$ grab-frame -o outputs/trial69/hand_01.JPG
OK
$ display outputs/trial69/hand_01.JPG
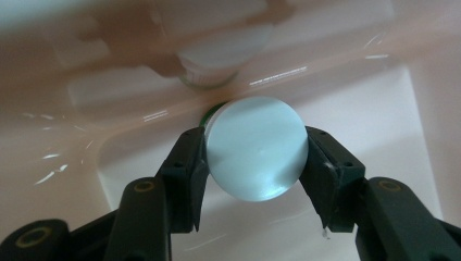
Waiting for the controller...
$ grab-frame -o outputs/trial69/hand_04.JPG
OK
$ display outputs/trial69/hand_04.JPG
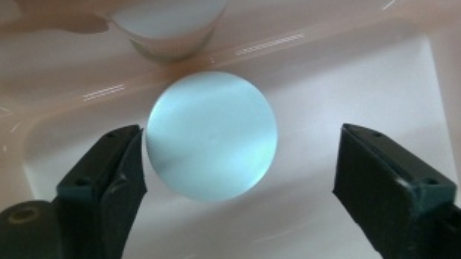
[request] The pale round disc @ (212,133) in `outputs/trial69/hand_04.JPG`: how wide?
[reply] 34mm
